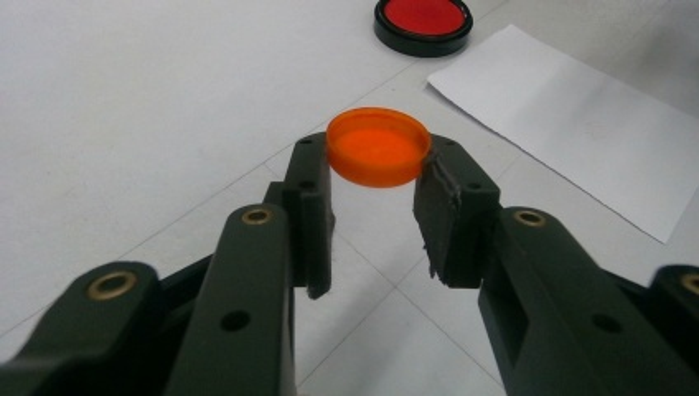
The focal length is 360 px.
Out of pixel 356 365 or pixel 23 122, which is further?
pixel 23 122

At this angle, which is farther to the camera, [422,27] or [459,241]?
[422,27]

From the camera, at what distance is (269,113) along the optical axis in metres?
0.21

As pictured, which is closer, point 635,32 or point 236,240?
point 236,240

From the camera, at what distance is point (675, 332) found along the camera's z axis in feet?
0.18

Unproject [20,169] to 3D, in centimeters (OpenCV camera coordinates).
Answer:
(-16.5, -1.5, 17.8)

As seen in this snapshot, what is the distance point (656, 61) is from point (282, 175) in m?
0.27

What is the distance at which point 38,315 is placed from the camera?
14.0 cm

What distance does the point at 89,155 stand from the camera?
0.18 metres

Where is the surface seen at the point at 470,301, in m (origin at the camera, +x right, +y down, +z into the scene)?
(0.051, 0.043, 0.151)

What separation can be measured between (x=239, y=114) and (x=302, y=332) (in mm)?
128

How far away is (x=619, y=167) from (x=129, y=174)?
0.26 m

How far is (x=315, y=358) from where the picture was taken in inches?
5.36

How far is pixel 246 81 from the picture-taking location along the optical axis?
0.22m

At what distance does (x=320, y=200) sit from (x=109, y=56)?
23.0cm

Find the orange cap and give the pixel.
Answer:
(378, 149)

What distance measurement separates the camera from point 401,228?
0.555 ft

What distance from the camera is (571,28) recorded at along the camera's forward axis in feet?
0.89
